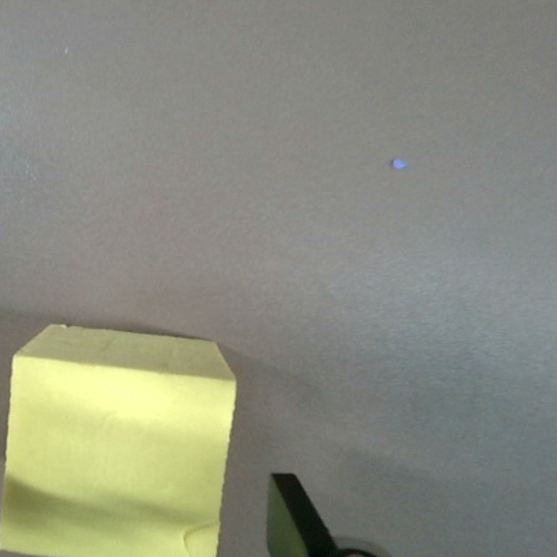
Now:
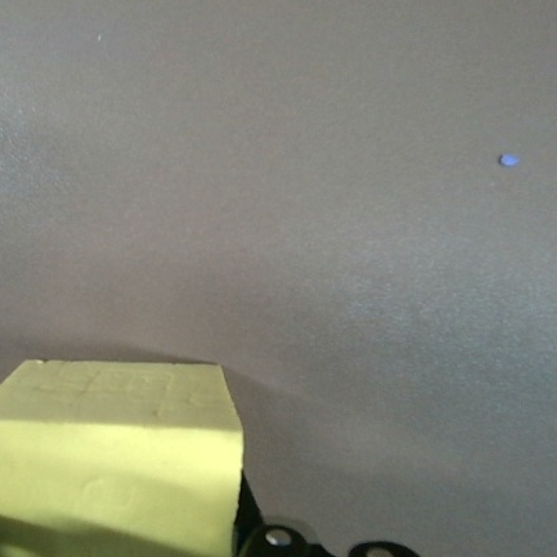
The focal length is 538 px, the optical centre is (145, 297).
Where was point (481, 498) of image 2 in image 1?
[376, 445]
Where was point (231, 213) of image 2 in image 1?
[172, 200]
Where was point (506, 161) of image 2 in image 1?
[397, 164]
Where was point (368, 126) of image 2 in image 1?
[286, 132]
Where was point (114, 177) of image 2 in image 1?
[75, 167]
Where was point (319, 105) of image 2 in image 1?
[247, 113]
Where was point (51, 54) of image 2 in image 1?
[26, 63]
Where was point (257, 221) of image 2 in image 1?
[194, 208]
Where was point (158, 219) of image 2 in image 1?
[111, 203]
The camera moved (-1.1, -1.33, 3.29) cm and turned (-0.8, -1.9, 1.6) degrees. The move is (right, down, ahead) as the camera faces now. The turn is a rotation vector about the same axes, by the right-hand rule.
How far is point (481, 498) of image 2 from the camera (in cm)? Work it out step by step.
In image 1: (376, 445)
Lens distortion: small
Corrected for the turn = (376, 445) rotated by (0.8, 1.9, -1.6) degrees = (401, 432)
Parallax in x = 401 − 481 = -80 px
Pixels from centre = 401 − 145 = 256 px
Depth = (focal length × move right − pixels from centre × move ahead) ÷ parallax = (538 × (-1.1) − 256 × 3.29) ÷ (-80) = (-591.8 − 842.24) ÷ (-80) = -1434.04 ÷ (-80) = 17.9 cm
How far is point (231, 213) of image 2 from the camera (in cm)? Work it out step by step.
In image 1: (172, 200)
Lens distortion: small
Corrected for the turn = (172, 200) rotated by (0.8, 1.9, -1.6) degrees = (187, 191)
Parallax in x = 187 − 231 = -44 px
Pixels from centre = 187 − 145 = 42 px
Depth = (focal length × move right − pixels from centre × move ahead) ÷ parallax = (538 × (-1.1) − 42 × 3.29) ÷ (-44) = (-591.8 − 138.18) ÷ (-44) = -729.98 ÷ (-44) = 16.6 cm
